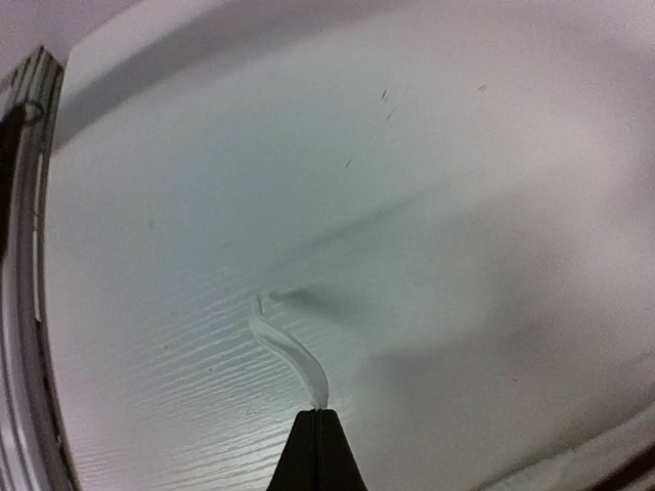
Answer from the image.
1. Find the distance between the spot at pixel (469, 14) and the camera.
8.2 inches
2. Tell me the distance from the viewpoint to the spot at pixel (334, 212).
7.0 inches
3. What's the depth of the spot at pixel (608, 388) in this frame?
4.8 inches
4. In this picture, how far from the camera is the spot at pixel (182, 13)?
11.1 inches
5. Give the 3D distance separating the spot at pixel (182, 13) and the spot at pixel (469, 14).
10.6 inches
6. How far is it from the spot at pixel (383, 303) over to the spot at pixel (595, 184)?
5.5 inches
7. What is the depth value of the spot at pixel (595, 184)?
6.0 inches
